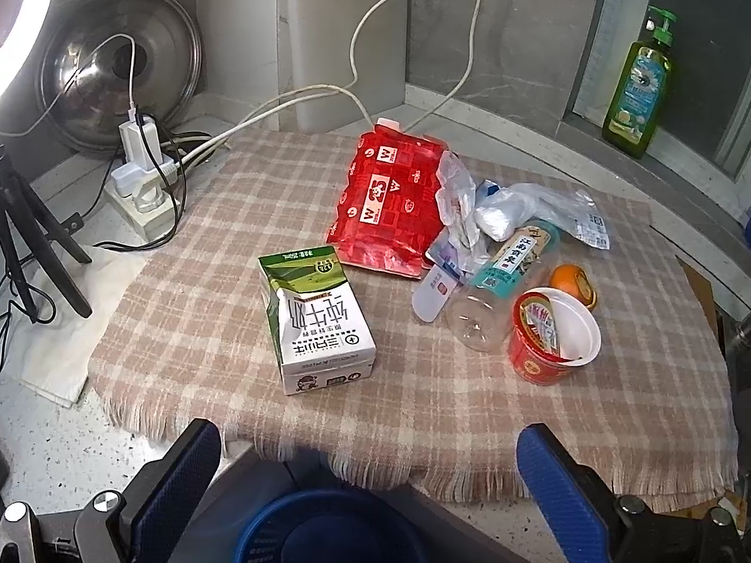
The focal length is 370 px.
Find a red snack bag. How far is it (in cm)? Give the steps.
Position in the image: (388, 207)
Edges: (346, 185), (440, 216)
Span in the image = √((440 − 346)² + (216 − 185)²) = 99 px
True span ≈ 9.7 cm
Distance from the camera = focal length × true span / span in the image = 370 × 9.7 / 99 = 36.3 cm
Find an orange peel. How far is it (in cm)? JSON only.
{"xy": [573, 282], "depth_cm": 29.3}
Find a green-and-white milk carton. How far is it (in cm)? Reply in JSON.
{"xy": [316, 318], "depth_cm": 26.3}
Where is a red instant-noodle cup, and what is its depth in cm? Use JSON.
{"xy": [555, 336], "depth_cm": 28.1}
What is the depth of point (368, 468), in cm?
23.6
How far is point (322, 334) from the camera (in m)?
0.252
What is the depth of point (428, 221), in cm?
33.7
